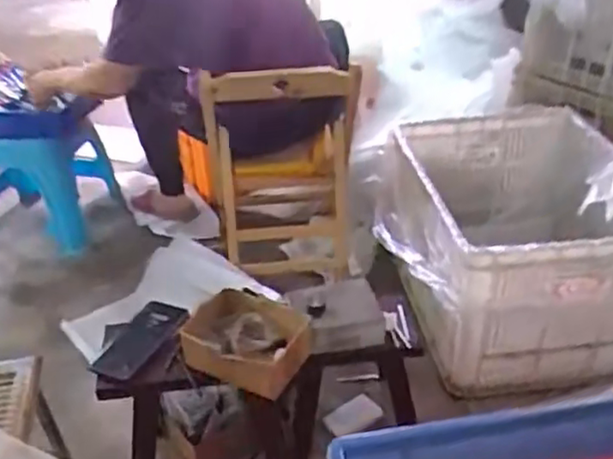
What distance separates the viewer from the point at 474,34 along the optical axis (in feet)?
7.511

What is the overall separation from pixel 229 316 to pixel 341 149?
0.867 metres

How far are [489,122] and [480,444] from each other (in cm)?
119.1

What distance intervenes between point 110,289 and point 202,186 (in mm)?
705

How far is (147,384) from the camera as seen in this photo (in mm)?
941

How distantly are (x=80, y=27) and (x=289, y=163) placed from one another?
3.848 feet

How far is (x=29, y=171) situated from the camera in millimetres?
1605

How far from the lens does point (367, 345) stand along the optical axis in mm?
1111

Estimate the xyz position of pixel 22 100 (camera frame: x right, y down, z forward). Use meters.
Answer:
(-0.662, -0.301, 1.524)

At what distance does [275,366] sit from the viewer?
35.87 inches

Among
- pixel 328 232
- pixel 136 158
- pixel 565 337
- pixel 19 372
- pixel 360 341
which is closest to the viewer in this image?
pixel 19 372

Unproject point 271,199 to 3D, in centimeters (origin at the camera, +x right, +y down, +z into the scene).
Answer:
(-9.4, -7.9, 174.0)

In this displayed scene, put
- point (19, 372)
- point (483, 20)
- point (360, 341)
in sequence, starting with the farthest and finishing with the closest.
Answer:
point (483, 20) > point (360, 341) > point (19, 372)

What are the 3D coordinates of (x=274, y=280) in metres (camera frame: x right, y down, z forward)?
(-0.077, 0.124, 1.589)

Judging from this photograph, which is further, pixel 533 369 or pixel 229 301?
pixel 533 369

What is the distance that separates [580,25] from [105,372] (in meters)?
1.436

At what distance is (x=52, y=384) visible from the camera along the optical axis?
4.359 ft

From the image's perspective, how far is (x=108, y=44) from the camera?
201.2 cm

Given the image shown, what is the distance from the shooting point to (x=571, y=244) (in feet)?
3.666

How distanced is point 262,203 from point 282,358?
2.960 feet

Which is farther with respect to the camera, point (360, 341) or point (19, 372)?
point (360, 341)

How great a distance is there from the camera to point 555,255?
1.121m

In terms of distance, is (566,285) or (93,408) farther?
(93,408)
